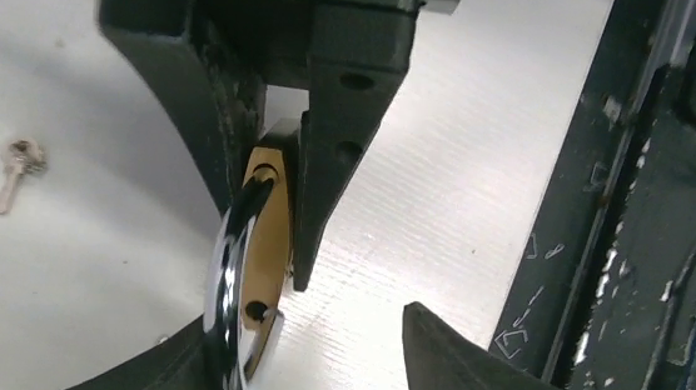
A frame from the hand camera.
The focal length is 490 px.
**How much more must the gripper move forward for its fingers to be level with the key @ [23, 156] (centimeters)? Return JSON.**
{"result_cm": 7.7}

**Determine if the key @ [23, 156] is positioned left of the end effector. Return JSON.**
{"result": true}

